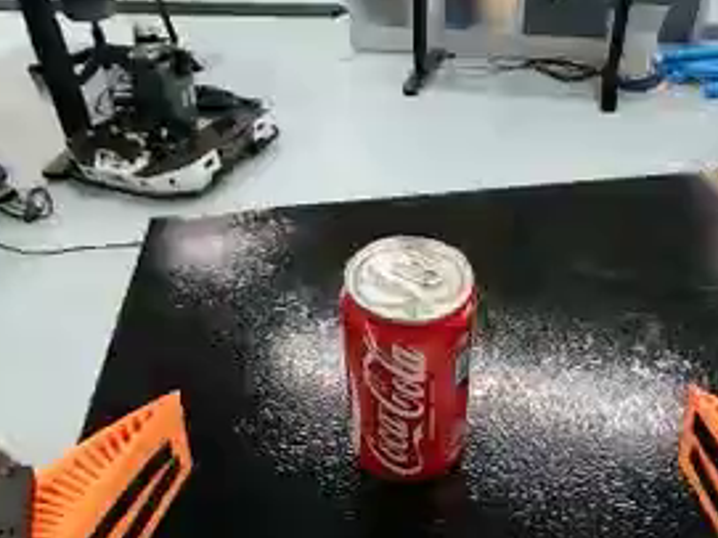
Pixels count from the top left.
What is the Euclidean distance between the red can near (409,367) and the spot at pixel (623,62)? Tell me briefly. Straight line: 2935 mm.
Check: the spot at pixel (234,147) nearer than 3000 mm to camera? yes
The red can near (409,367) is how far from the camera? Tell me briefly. 256 mm, roughly.
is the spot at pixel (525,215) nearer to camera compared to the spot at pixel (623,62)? yes
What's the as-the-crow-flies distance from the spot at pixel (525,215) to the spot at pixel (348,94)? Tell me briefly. 2529 mm
